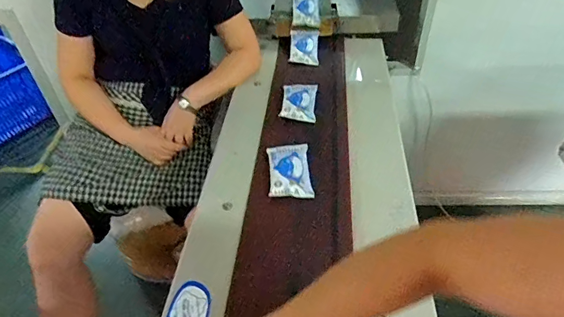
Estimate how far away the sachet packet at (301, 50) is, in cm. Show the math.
Edges: (303, 30), (303, 64)
Actual size ≈ 9.5 cm
Size in the image = 64 − 30 = 34 px
Focal length ≈ 400 px
Depth = focal length × actual size ÷ size in the image = 400 × 9.5 ÷ 34 = 111.8 cm
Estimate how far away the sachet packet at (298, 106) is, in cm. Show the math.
Edges: (278, 115), (315, 115)
Actual size ≈ 8.9 cm
Size in the image = 315 − 278 = 37 px
Depth = focal length × actual size ÷ size in the image = 400 × 8.9 ÷ 37 = 96.2 cm
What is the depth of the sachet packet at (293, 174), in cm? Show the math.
Edges: (293, 144), (293, 197)
Actual size ≈ 10.6 cm
Size in the image = 197 − 144 = 53 px
Depth = focal length × actual size ÷ size in the image = 400 × 10.6 ÷ 53 = 80.0 cm
